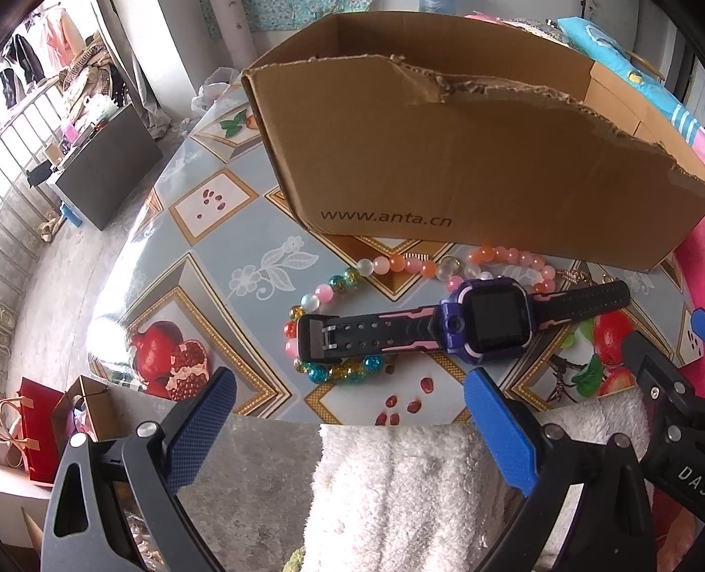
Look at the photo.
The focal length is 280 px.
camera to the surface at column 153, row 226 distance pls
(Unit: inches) About 8.3 inches from the camera.
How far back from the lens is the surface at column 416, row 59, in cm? 23.7 centimetres.
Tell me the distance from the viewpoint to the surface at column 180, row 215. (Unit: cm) About 21.2 centimetres from the camera.
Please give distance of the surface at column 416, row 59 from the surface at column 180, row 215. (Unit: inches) It comes to 11.7 inches.
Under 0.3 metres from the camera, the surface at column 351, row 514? Yes
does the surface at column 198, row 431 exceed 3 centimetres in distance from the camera Yes
